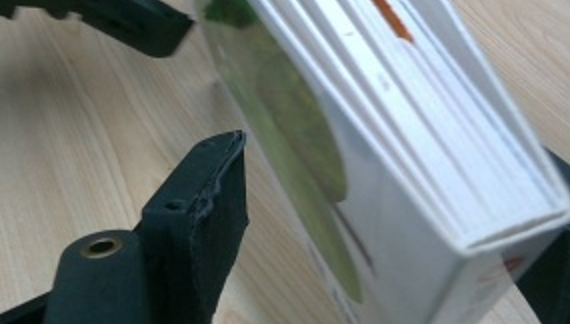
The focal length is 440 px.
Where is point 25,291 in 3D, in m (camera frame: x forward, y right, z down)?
(0.190, -0.105, 0.052)

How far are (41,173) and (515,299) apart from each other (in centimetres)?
22.1

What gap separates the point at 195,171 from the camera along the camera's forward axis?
3.20 inches

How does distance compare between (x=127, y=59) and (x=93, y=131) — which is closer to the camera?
(x=93, y=131)

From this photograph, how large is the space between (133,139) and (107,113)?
2.7 cm

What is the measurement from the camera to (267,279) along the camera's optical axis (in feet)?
0.587

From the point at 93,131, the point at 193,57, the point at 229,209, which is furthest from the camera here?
the point at 193,57

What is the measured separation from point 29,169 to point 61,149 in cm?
1.7

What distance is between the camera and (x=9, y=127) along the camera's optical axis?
9.63 inches

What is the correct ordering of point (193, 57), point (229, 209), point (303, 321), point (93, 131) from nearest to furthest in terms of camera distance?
point (229, 209) → point (303, 321) → point (93, 131) → point (193, 57)

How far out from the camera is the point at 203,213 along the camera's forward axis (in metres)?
0.073

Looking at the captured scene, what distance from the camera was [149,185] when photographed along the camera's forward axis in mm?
213

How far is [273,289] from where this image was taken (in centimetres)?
17.6

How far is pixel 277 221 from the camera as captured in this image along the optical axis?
19.3 cm

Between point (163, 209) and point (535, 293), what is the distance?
69 millimetres

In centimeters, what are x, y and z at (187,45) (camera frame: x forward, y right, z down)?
(26.8, -5.9, -7.2)

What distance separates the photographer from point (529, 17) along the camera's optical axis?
253mm

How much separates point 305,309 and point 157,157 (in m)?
0.105

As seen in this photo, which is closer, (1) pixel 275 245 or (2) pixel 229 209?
(2) pixel 229 209

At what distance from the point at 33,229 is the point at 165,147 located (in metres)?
0.066

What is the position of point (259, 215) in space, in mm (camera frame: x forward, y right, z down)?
(196, -11, 23)

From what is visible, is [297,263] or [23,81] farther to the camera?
[23,81]

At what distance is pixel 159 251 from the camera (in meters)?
0.071
